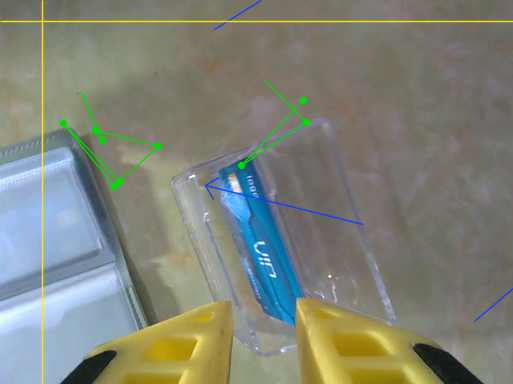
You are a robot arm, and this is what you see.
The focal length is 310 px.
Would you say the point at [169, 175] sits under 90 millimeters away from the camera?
no
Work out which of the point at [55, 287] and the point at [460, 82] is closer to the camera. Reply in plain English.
That would be the point at [55, 287].
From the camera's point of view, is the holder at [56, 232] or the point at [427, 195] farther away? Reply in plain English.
The point at [427, 195], by depth.
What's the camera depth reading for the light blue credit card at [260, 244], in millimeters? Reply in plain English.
It's 157 millimeters away.
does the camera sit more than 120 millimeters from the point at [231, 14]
yes
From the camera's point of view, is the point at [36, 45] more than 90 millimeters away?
yes
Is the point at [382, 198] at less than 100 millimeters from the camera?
no
